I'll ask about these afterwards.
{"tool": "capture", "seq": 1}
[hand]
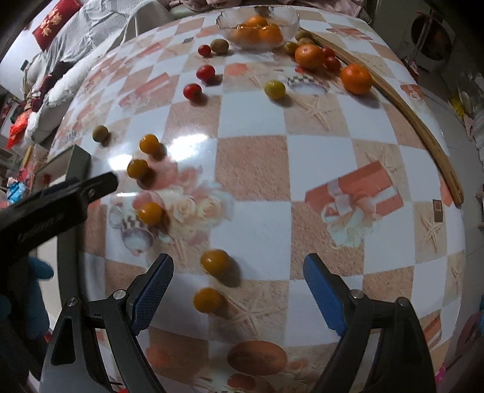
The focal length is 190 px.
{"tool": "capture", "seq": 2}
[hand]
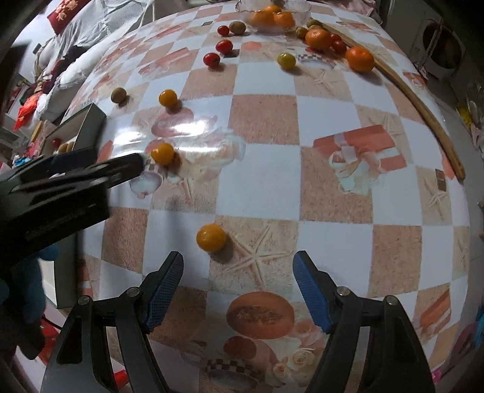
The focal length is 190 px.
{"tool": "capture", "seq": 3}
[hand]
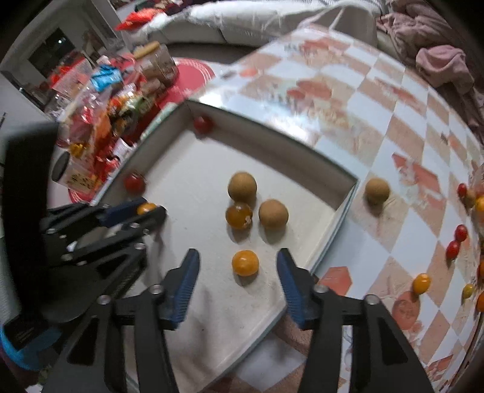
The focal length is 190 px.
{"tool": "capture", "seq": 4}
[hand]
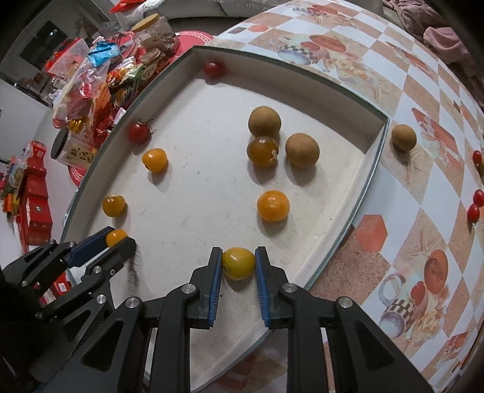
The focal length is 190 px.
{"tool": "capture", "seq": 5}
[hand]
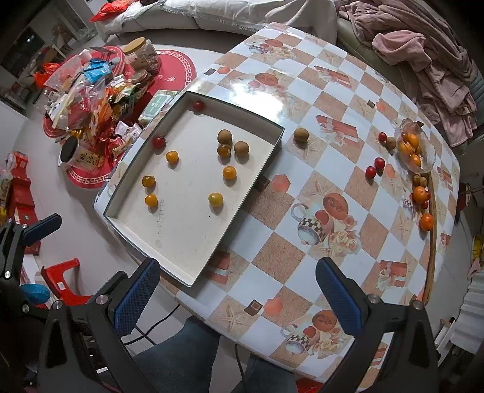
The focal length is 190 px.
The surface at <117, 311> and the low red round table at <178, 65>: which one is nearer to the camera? surface at <117, 311>
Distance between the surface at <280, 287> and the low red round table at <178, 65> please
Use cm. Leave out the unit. 88.3
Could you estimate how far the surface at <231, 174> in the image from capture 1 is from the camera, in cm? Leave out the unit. 16.2
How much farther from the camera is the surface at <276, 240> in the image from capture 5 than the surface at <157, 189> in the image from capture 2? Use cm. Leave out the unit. 12.4
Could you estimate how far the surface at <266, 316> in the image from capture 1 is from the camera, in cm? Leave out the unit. 13.2
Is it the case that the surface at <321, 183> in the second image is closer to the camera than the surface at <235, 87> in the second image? Yes
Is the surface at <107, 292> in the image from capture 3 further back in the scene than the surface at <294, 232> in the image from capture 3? No
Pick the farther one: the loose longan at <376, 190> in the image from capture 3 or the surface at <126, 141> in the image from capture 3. surface at <126, 141> in the image from capture 3
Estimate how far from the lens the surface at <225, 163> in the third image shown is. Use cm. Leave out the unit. 19.1
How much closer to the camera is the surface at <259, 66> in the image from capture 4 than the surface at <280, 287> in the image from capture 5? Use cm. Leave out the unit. 13.8
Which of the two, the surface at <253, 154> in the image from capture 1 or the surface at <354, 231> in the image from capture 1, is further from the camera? surface at <253, 154> in the image from capture 1
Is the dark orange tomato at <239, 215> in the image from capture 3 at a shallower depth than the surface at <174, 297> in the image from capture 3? No
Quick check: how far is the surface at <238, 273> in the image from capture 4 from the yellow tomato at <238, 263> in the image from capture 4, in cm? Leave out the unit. 0.7
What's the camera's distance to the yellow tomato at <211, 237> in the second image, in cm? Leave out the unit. 12.9
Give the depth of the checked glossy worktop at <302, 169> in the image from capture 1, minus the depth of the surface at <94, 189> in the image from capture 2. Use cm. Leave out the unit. 8.2
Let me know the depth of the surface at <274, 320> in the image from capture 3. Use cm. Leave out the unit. 11.1
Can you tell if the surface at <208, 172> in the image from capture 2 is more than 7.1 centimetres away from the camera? Yes
